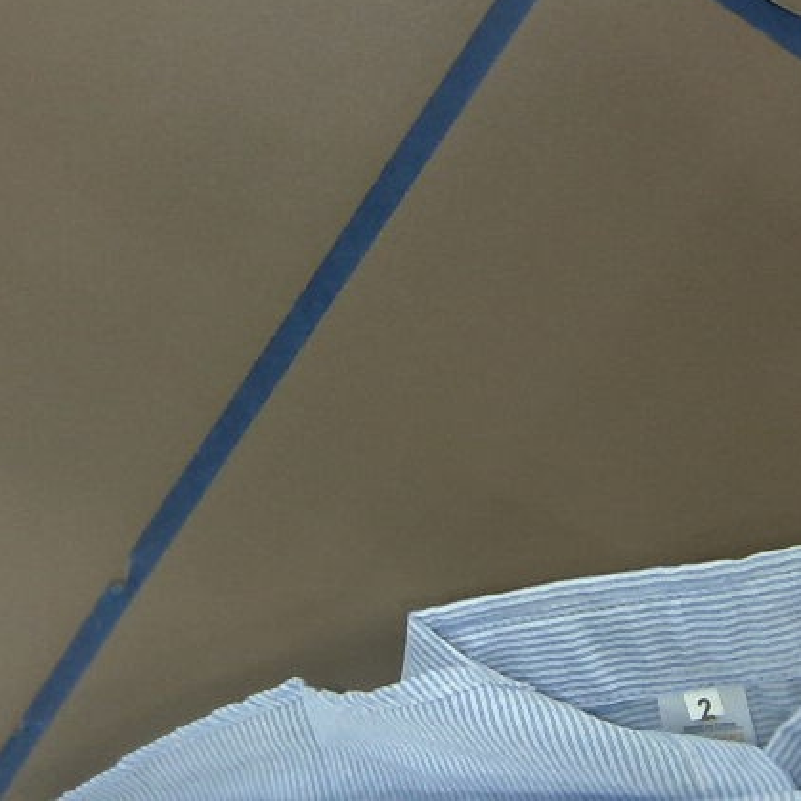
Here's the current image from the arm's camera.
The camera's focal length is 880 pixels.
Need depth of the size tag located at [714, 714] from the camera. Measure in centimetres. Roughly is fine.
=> 26
